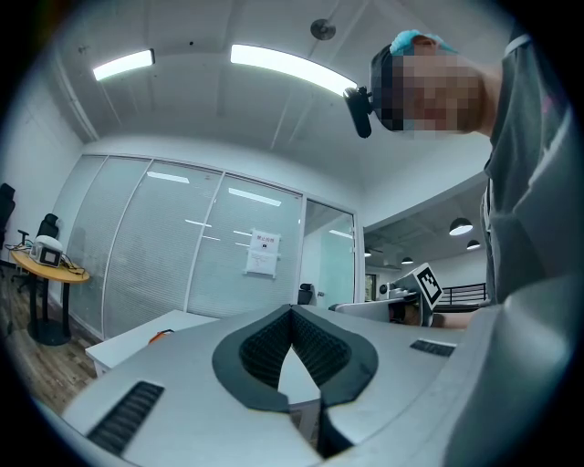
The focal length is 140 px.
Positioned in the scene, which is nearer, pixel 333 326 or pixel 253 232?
pixel 333 326

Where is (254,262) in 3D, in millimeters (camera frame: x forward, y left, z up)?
(1424, 404, -312)

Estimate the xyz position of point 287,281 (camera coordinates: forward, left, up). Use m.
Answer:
(1.492, 0.047, -0.541)

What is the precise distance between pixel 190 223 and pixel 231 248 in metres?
0.54

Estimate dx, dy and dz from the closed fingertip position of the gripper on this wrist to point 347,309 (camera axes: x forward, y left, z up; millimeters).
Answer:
(44, -61, -43)

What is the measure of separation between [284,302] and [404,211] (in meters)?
1.86

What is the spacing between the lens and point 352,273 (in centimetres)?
189.6

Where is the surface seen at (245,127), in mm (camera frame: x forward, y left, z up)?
(1853, 762, 1716)

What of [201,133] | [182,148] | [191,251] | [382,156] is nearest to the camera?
[191,251]

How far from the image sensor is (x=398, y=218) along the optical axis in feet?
5.41

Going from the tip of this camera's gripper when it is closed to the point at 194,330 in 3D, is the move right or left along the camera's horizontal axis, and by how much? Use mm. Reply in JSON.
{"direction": "left", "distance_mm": 64}

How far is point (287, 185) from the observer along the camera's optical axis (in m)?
1.83

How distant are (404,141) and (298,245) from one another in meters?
2.28

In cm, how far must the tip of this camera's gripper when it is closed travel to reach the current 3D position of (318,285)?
169.8

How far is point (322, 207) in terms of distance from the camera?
6.579 ft

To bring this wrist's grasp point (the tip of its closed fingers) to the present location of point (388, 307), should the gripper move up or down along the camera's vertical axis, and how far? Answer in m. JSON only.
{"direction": "down", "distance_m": 0.046}

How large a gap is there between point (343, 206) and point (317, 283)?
4.079ft

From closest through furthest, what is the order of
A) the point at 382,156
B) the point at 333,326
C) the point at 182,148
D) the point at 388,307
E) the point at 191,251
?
the point at 333,326, the point at 388,307, the point at 191,251, the point at 182,148, the point at 382,156

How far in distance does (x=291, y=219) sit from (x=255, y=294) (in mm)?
967

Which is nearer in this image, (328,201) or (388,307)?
(388,307)

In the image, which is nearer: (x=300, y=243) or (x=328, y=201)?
(x=300, y=243)

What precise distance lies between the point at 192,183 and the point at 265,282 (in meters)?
1.44

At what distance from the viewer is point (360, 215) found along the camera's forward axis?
2182 mm

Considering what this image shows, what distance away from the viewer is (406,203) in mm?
1472

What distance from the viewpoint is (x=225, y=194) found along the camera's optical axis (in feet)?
4.96

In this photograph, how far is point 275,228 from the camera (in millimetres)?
1608

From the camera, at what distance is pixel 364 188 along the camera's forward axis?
2335 mm
